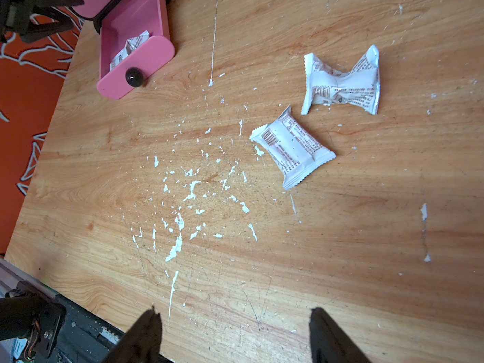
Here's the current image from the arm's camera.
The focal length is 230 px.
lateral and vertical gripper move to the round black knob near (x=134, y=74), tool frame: left by 179 mm / up by 80 mm
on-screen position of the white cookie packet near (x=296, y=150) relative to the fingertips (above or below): above
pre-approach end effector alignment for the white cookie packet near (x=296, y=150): right by 59 mm / up by 22 mm
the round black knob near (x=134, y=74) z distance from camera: 406 mm
